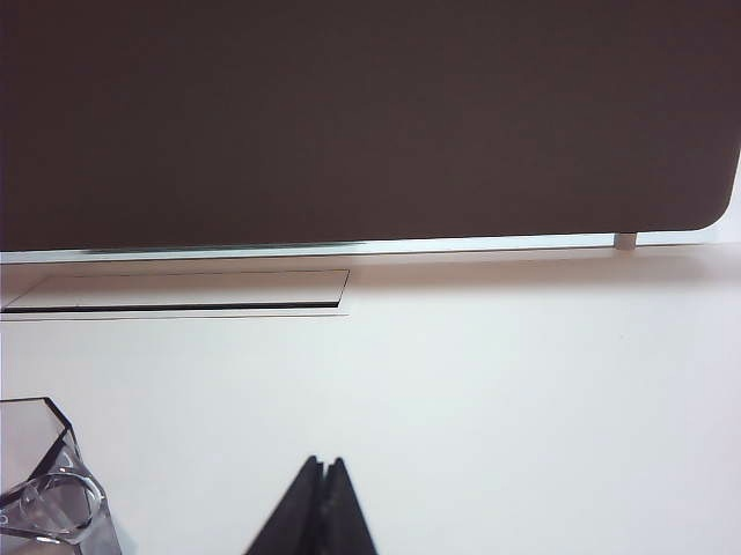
Where is the mug at (46, 491) vertically relative to where my hand is pointing, in the wrist camera image?
=> Approximately 0.094 metres down.
How far should you strafe to line up with the mug at (46, 491)?
=> Something like 0.119 metres left.
How far is it, along the gripper's heading, from the fingertips to the mug at (46, 491)?
=> 0.064 metres along the approach axis.
